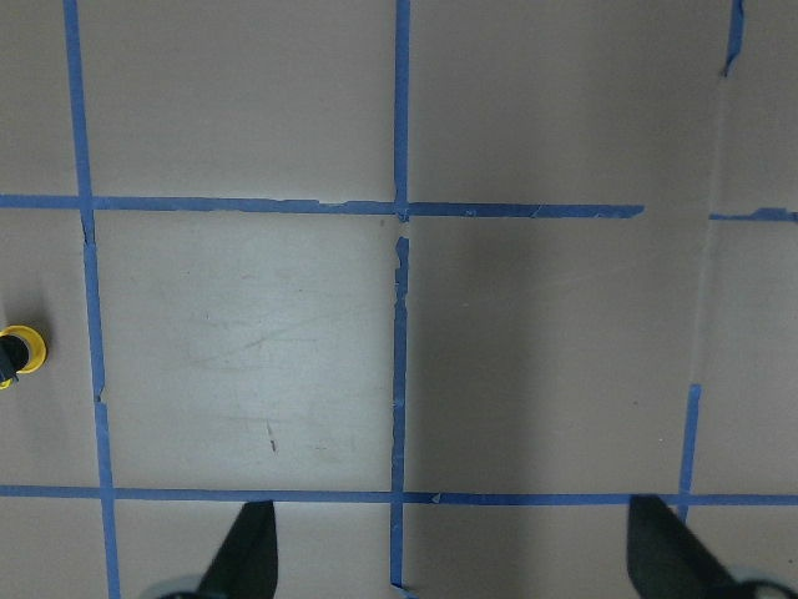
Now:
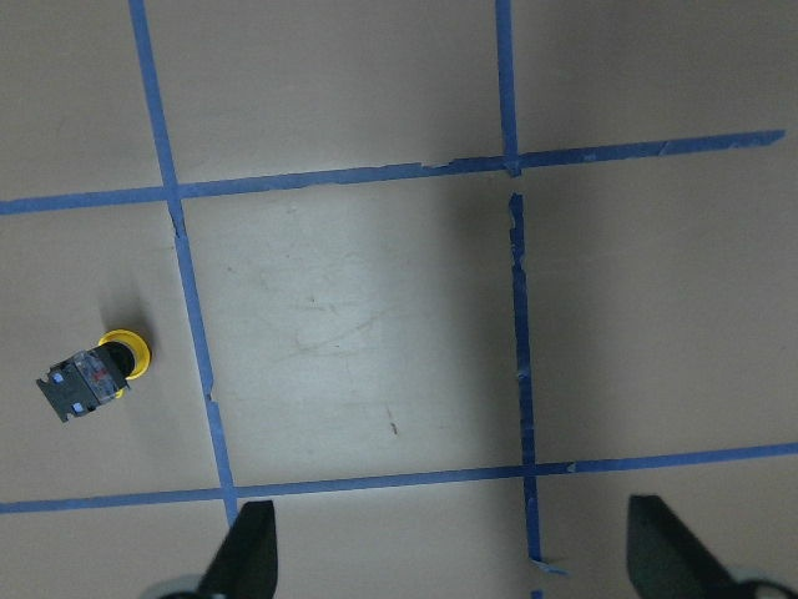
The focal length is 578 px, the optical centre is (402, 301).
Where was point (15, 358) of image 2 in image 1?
out of view
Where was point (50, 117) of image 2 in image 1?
out of view
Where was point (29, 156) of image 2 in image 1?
out of view
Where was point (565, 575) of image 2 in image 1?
out of view
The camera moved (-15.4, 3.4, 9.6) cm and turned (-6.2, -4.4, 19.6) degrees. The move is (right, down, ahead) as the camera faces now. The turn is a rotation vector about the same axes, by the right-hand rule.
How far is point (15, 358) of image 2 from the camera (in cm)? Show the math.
Match in image 1: out of view, so can't triangulate
Estimated depth ~ 38.4 cm
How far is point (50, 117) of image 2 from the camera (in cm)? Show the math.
Match in image 1: out of view, so can't triangulate
Estimated depth ~ 34.3 cm
